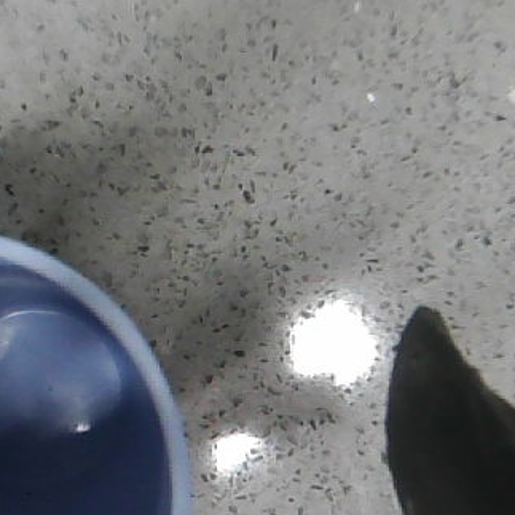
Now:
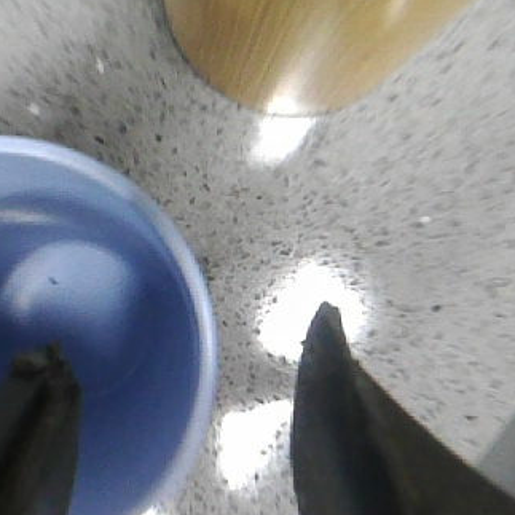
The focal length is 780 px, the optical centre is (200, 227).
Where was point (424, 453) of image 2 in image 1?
on the gripper
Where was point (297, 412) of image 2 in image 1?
on the gripper
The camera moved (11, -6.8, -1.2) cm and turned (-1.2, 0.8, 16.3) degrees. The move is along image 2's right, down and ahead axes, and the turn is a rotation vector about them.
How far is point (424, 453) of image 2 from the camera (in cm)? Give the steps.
In image 1: it moves with the camera, so can't triangulate
Depth by eye ~ 8.8 cm
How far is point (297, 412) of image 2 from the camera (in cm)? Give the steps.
In image 1: it moves with the camera, so can't triangulate
Depth by eye ~ 12.7 cm
